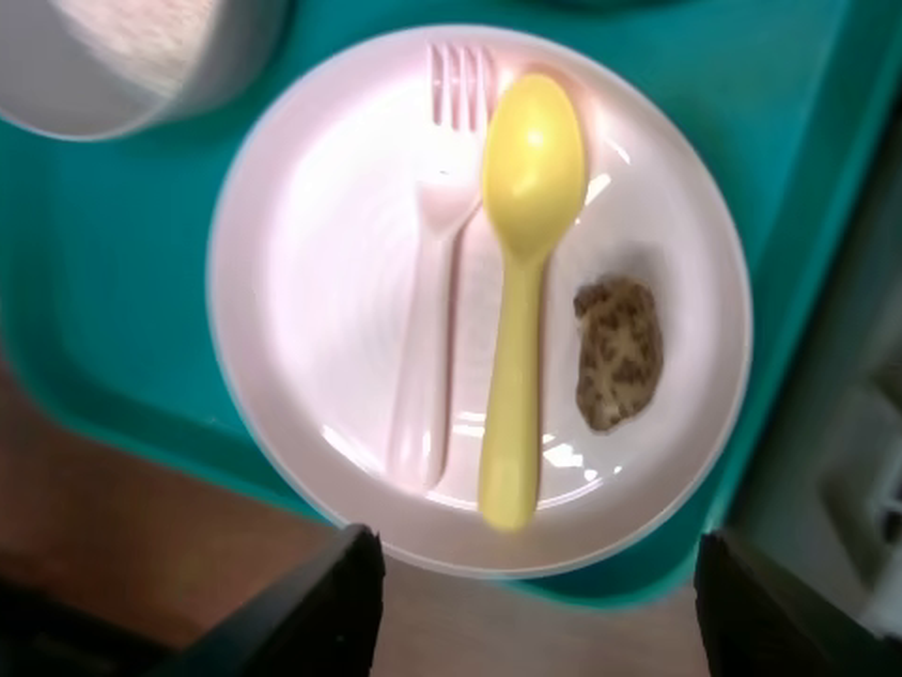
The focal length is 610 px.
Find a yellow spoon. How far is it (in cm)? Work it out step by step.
Position in the image: (532, 177)
Edges: (529, 520), (534, 74)
Apparent span = √((534 − 529)² + (520 − 74)²) = 446 px
Actual span ≈ 16.1 cm
Distance = focal length × actual span / apparent span = 610 × 16.1 / 446 = 22.0 cm
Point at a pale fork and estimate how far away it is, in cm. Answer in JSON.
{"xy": [461, 66], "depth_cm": 19.2}
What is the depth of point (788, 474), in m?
0.178
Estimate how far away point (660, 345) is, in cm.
20.6
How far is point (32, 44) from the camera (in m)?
0.218
